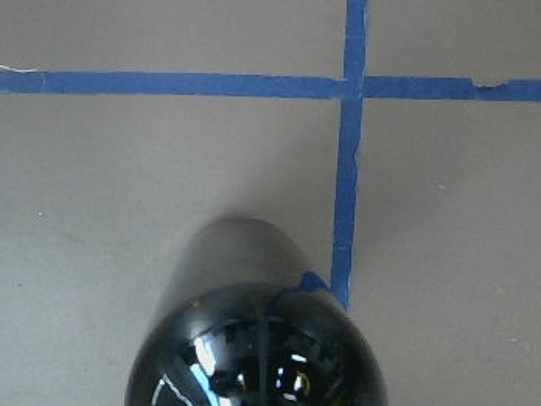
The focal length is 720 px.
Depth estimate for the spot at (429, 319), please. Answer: Approx. 35 cm.
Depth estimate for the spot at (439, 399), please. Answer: Approx. 36 cm.
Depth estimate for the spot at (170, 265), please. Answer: Approx. 34 cm.
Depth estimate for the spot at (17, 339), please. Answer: Approx. 35 cm.
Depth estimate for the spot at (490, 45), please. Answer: Approx. 34 cm.
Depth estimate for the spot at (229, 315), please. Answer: Approx. 19 cm.
